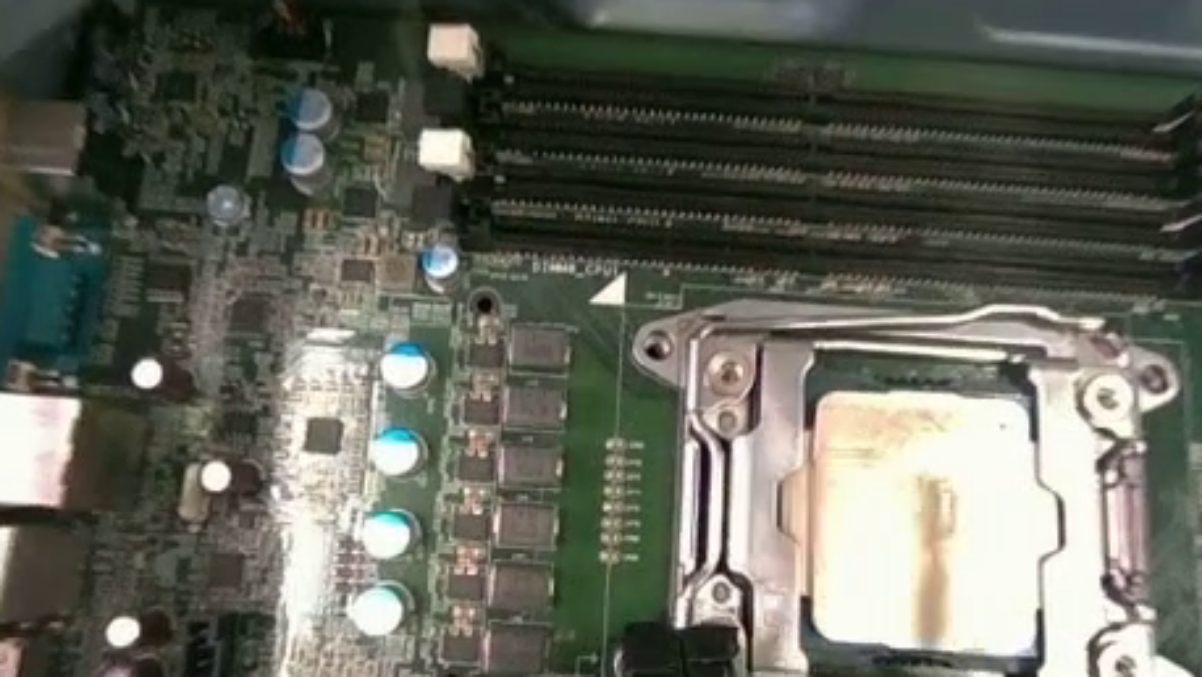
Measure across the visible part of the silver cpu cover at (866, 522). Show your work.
Physical size ≈ 8.3 cm
Edges: (681, 517), (1145, 530)
Size in the image = √((1145 − 681)² + (530 − 517)²) = 464 px
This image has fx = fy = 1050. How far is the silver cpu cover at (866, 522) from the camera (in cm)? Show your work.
Depth = focal length × physical size ÷ size in the image = 1050 × 8.3 ÷ 464 = 18.8 cm
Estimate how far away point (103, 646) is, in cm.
17.3
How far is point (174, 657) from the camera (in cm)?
17.4
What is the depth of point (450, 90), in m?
0.184
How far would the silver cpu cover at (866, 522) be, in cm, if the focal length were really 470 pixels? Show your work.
Depth = focal length × physical size ÷ size in the image = 470 × 8.3 ÷ 464 = 8.4 cm
